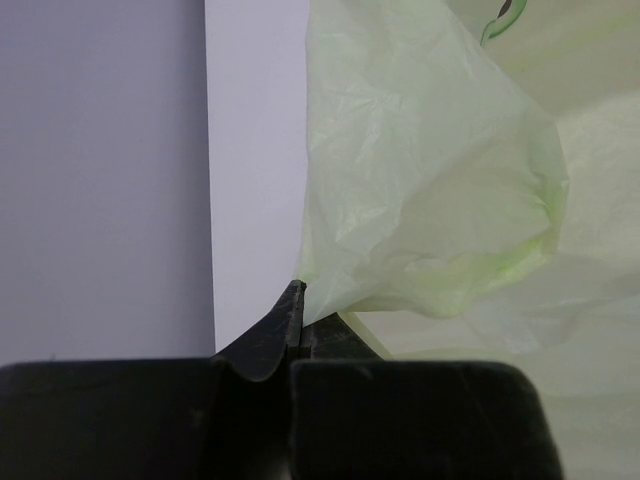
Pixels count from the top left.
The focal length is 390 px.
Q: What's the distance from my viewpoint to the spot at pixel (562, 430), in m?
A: 0.213
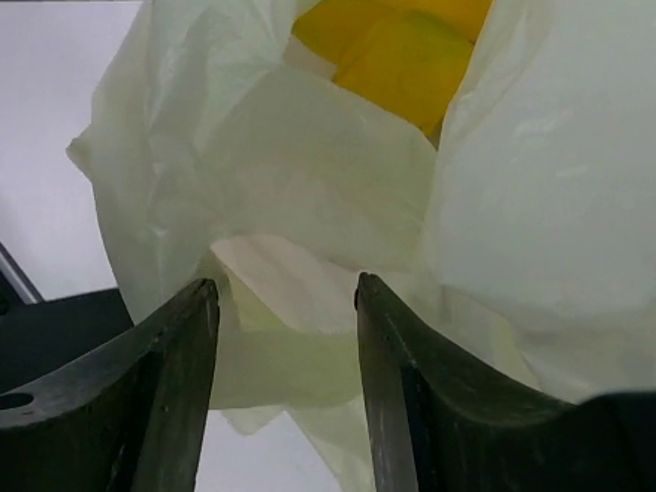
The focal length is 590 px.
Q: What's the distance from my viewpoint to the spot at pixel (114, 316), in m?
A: 0.153
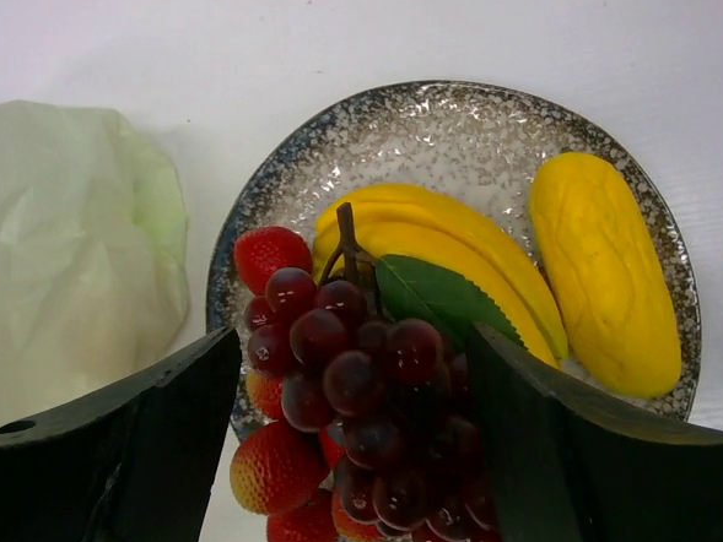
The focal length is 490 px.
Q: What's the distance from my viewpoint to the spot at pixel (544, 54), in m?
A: 0.274
